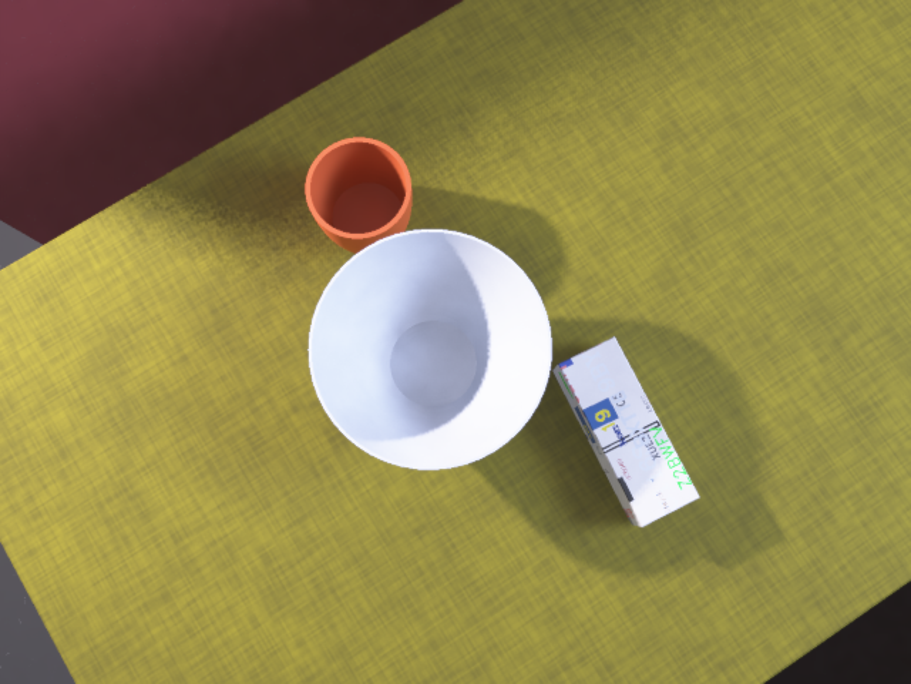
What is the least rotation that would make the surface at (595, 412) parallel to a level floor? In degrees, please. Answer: about 0°
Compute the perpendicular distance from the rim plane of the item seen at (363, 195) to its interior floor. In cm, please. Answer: about 6.5 centimeters
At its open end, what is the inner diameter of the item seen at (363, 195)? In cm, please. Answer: about 6.8 centimeters
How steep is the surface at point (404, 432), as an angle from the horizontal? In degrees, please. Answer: about 58°
